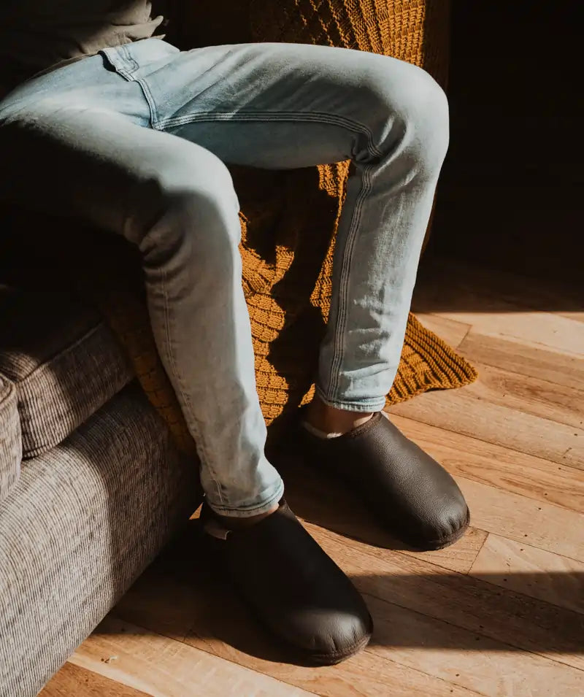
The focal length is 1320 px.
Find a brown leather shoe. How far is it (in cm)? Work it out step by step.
Pixel: (291, 586)
Edge pixels: (204, 504), (358, 650)
Size in pixels = sqrt((358 - 204)^2 + (650 - 504)^2) = 212 px
True size: about 26.6 cm
Distance from the camera = focal length * true size / size in pixels = 1320 * 26.6 / 212 = 165.6 cm
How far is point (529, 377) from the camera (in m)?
2.16
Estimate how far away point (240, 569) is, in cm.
166.0
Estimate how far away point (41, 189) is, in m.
1.59
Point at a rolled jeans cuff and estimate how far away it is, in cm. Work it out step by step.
Pixel: (252, 505)
Edge pixels: (214, 511), (283, 493)
Size in pixels = sqrt((283 - 214)^2 + (511 - 493)^2) = 71 px
True size: about 8.9 cm
Distance from the camera = focal length * true size / size in pixels = 1320 * 8.9 / 71 = 165.5 cm
